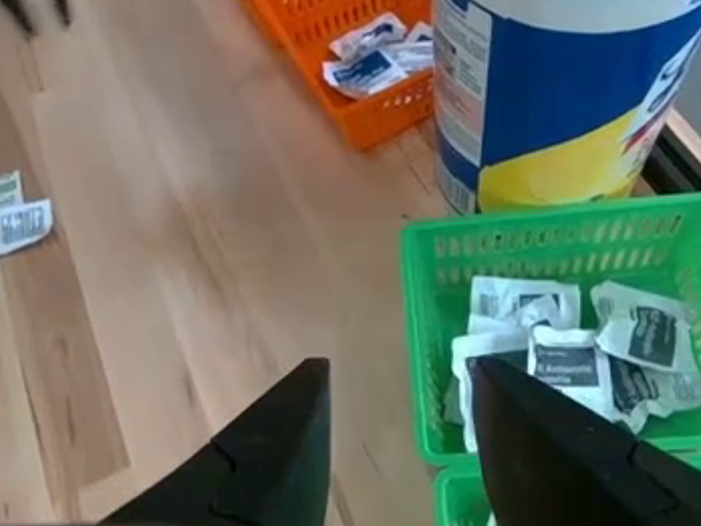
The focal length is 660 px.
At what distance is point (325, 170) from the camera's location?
397 millimetres

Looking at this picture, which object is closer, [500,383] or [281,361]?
[500,383]

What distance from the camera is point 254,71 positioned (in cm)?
44.0

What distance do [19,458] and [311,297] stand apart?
17.5 cm

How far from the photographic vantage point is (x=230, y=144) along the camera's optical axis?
41.5cm

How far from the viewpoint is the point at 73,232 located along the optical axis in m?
0.398

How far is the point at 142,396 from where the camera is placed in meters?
0.346

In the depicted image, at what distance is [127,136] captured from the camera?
0.427 meters

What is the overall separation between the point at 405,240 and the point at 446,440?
96 millimetres

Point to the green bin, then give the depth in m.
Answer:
[599, 351], 0.308 m

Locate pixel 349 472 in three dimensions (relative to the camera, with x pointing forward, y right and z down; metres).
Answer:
(0.316, -0.001, 0.102)

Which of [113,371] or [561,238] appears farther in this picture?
[113,371]

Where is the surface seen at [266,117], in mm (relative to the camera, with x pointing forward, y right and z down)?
(421, -54, -94)

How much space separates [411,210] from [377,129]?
0.172ft

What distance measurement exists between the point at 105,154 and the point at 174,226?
7.9cm

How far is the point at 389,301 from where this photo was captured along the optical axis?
355 millimetres

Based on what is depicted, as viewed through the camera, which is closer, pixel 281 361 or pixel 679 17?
pixel 679 17

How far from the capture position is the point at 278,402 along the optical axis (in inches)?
3.39
